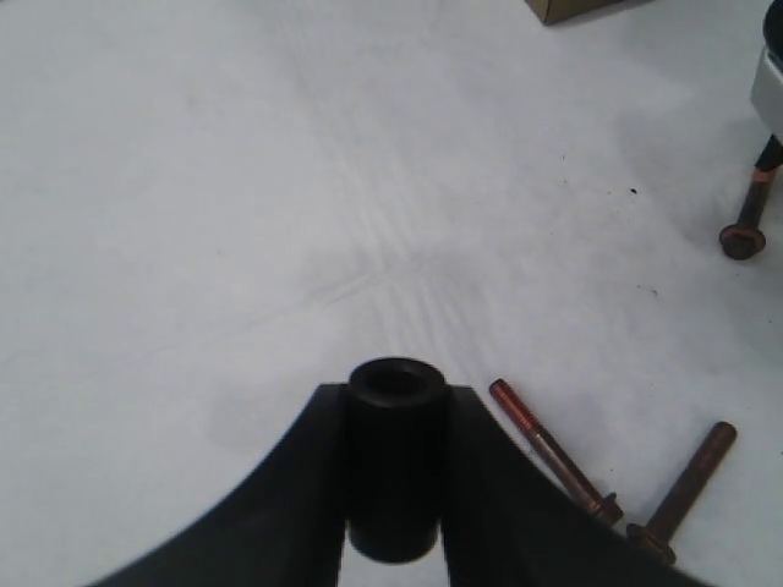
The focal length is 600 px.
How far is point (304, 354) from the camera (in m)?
0.294
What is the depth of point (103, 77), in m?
0.382
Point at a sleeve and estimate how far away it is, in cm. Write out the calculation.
Location: (394, 470)
Endpoints: (386, 563), (402, 357)
Size in the image = √((402 − 386)² + (563 − 357)²) = 207 px
Real size ≈ 3.8 cm
Distance from the camera = focal length × real size / size in the image = 600 × 3.8 / 207 = 11.0 cm
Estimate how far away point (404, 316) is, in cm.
30.2
